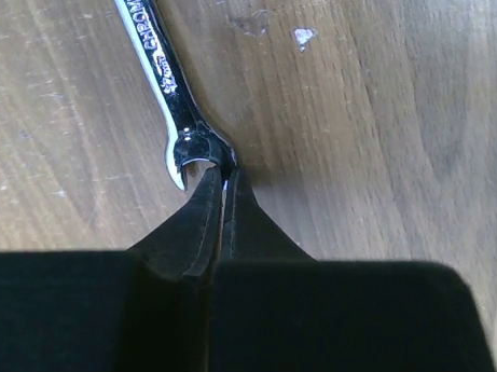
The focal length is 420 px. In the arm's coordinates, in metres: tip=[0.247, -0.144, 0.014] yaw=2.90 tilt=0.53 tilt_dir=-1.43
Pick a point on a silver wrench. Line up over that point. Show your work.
Silver wrench: pixel (194, 141)
Where the gripper would land: (230, 174)
Error right in the picture ≈ -0.011 m
Error up in the picture ≈ 0.014 m
Picture right, in the arm's axes = (cos(yaw), sin(yaw)) = (cos(2.90), sin(2.90)) = (-0.971, 0.239)
Picture up, in the arm's axes = (-sin(yaw), cos(yaw)) = (-0.239, -0.971)
Move = error right × picture right + error up × picture up = -0.011 × (-0.971, 0.239) + 0.014 × (-0.239, -0.971) = (0.007, -0.016) m
New position = tip + move = (0.247, -0.144) + (0.007, -0.016) = (0.254, -0.160) m
Length of the move = √(0.007² + (-0.016)²) = 0.017 m
Lined up before moving (within 0.02 m)? 0.017 < 0.02, so yes
